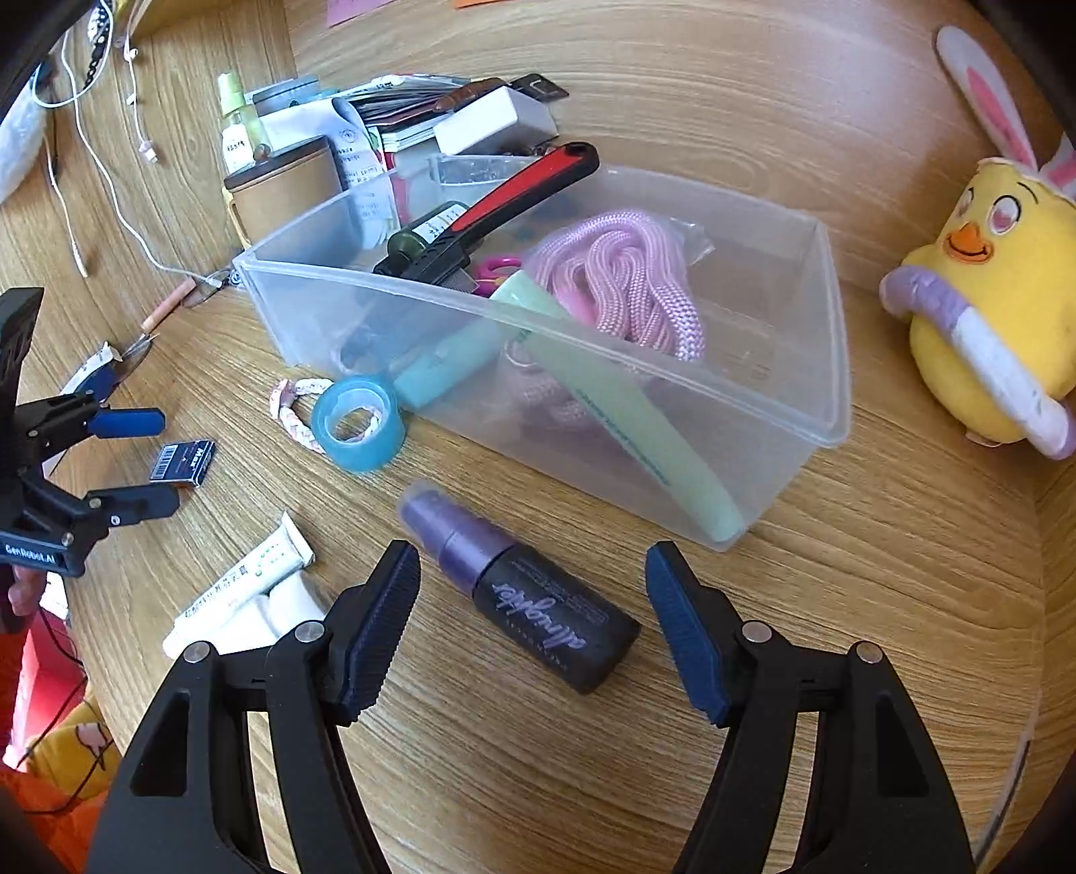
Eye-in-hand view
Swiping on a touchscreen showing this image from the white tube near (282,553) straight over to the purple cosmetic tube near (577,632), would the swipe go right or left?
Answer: right
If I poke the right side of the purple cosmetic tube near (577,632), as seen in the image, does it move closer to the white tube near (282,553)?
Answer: yes
